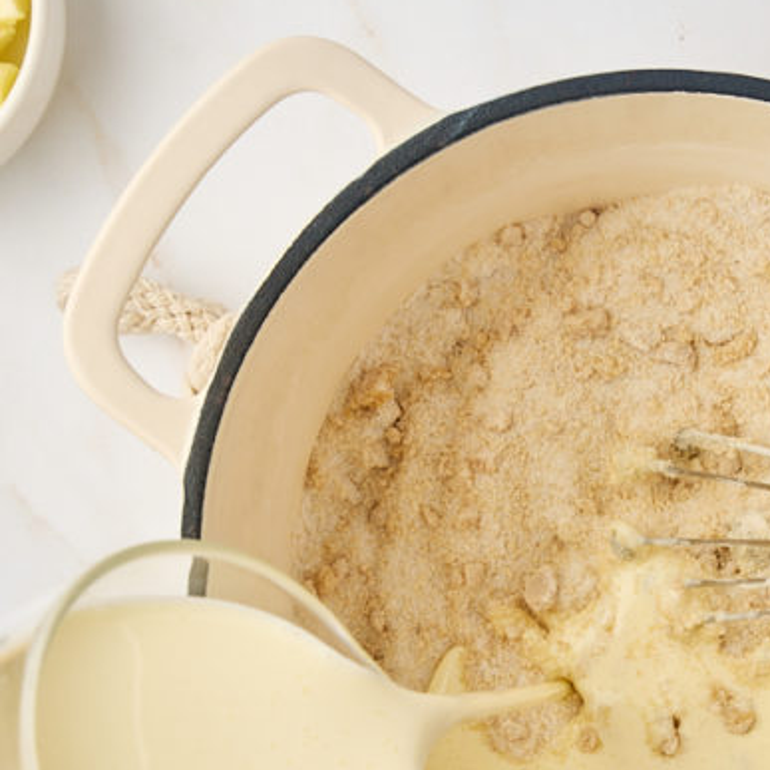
Query: Roughly how long would you say the pot handle at (174, 192) is? Give it in inches. Reply in plain English.
Result: The object referred to as the pot handle at (174, 192) is roughly 3.5 inches long.
Query: How far away from the viewer does the pot handle at (174, 192) sit? Give it in inches. Reply in plain English.
Result: From the viewpoint of this photo, the pot handle at (174, 192) is 18.4 inches away.
